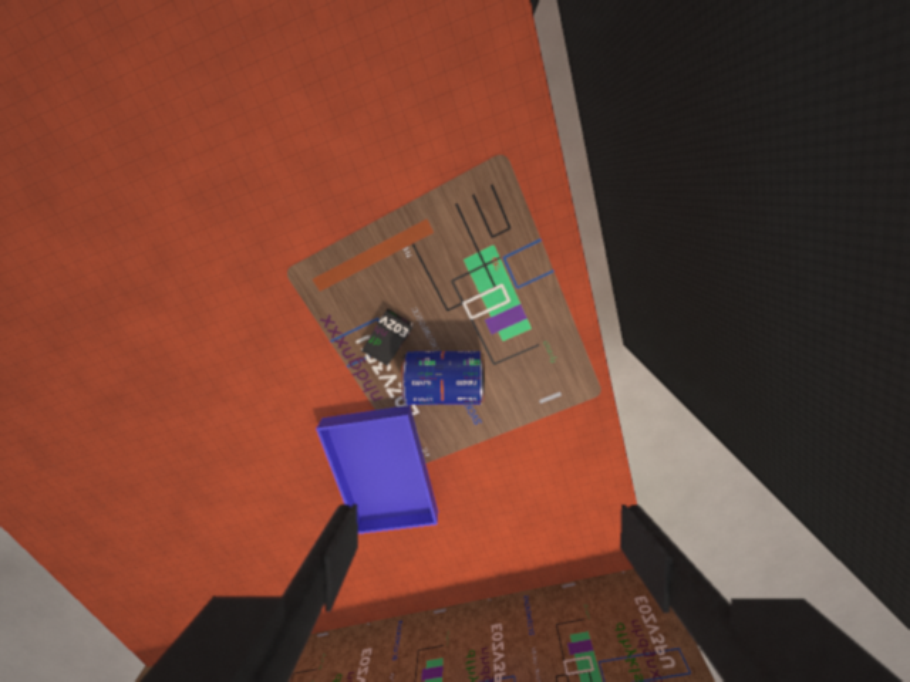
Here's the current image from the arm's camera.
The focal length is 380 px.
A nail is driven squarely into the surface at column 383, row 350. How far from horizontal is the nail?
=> 90 deg
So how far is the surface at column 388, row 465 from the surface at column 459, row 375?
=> 241 millimetres
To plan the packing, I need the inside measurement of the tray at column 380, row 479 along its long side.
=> 211 millimetres
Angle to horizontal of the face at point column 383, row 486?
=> 0 deg
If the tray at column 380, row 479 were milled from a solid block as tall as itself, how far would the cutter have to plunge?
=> 23 millimetres
